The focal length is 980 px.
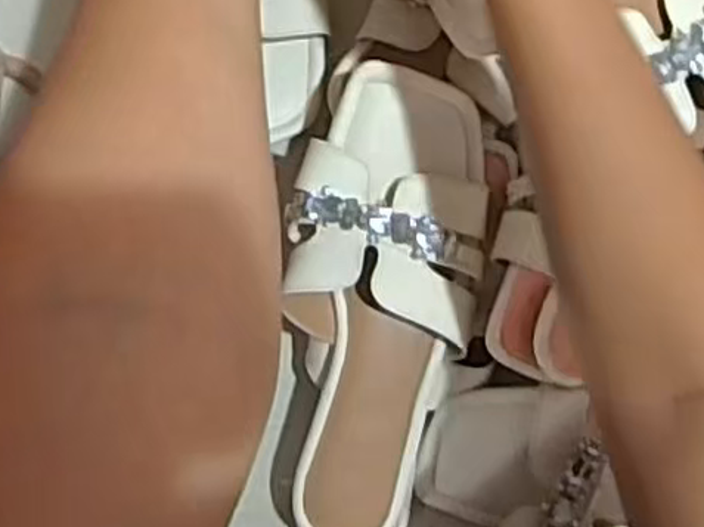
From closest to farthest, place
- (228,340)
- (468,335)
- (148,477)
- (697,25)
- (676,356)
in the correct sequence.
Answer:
(148,477), (228,340), (676,356), (697,25), (468,335)

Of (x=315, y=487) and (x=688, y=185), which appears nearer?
(x=688, y=185)

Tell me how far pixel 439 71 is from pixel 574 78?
0.154 meters

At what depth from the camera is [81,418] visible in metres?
0.204

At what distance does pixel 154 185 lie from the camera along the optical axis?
246mm

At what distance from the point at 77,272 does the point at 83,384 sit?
0.029 meters

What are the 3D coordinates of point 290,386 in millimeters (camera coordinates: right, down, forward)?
(-34, 68, 546)

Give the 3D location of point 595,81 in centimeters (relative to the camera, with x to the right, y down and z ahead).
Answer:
(8.8, -6.5, 35.0)

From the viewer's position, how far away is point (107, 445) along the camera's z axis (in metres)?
0.202

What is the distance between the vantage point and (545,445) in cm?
49.9

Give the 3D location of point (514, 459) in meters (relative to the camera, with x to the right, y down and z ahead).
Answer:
(0.083, 0.100, 0.504)

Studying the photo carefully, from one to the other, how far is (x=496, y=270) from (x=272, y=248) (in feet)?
0.780

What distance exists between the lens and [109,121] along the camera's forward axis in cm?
25.0

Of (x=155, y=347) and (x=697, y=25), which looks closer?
(x=155, y=347)

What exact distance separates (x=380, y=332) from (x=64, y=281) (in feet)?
0.934

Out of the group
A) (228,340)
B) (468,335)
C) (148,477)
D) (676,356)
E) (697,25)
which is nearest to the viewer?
(148,477)

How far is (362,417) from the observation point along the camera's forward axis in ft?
1.628

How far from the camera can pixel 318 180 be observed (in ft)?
1.532

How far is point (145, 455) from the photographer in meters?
0.204

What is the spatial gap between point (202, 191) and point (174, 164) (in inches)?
0.40

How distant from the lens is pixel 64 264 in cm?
22.4

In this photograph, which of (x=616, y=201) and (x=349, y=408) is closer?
(x=616, y=201)

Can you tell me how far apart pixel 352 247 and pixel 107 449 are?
26.7 cm
